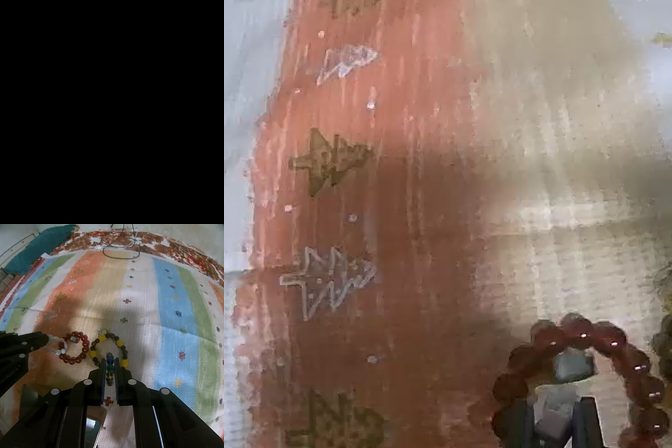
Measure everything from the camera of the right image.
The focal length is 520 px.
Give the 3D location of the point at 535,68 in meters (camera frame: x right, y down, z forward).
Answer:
(0.045, -0.087, 0.272)

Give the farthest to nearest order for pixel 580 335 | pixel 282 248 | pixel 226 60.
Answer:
pixel 226 60 → pixel 282 248 → pixel 580 335

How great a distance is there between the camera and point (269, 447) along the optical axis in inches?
7.21

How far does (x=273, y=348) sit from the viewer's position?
20.4 cm

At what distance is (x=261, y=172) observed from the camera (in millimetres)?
251

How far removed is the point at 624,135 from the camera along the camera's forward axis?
244mm

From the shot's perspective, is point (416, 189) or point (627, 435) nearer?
point (627, 435)

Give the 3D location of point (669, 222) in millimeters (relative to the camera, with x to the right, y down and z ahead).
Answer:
(100, -2, 218)

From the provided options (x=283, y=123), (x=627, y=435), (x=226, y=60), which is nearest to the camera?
(x=627, y=435)

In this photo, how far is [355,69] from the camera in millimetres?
282

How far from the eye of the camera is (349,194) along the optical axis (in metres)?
0.240

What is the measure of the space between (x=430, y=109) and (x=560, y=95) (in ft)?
0.221

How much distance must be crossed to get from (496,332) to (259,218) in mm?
125

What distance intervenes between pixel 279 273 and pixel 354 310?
41 mm

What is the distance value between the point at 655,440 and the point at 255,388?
0.163 m

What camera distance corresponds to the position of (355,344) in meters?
0.203

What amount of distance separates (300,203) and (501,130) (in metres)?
0.104

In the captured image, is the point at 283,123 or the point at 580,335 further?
the point at 283,123

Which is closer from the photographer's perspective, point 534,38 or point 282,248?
point 282,248

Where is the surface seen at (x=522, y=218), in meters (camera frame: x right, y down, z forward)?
(0.033, -0.003, 0.226)

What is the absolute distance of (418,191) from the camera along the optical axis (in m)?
0.239

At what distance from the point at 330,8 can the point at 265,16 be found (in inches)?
1.92

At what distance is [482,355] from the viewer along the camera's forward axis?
19.8cm
